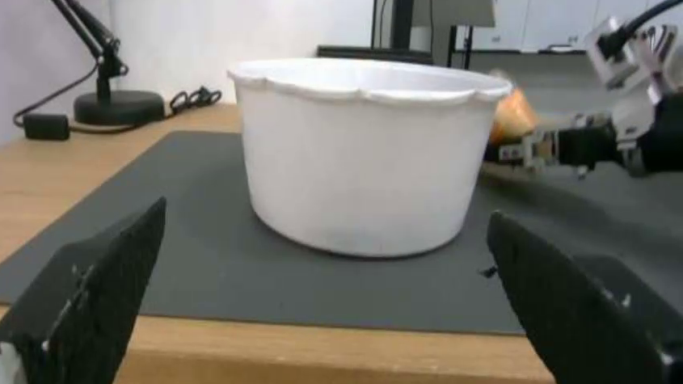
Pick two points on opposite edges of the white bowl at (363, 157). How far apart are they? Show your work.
Real span ≈ 18.5 cm
Endpoints: (244, 148), (479, 167)
Apparent span = √((479 − 244)² + (167 − 148)²) = 236 px
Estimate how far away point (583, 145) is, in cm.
36.1
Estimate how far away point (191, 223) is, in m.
0.34
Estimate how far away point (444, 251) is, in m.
0.31
